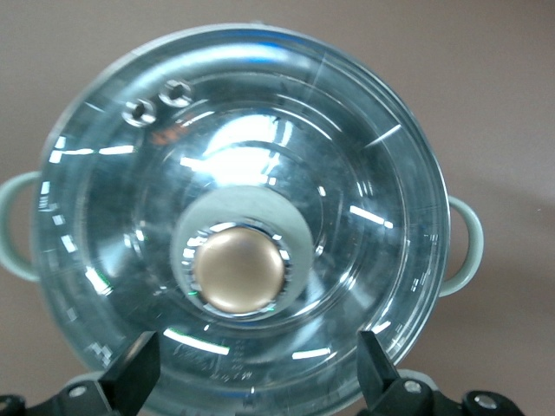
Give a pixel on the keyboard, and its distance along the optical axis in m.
This photo doesn't show any keyboard.

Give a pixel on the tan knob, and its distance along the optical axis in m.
column 240, row 270, 0.14 m

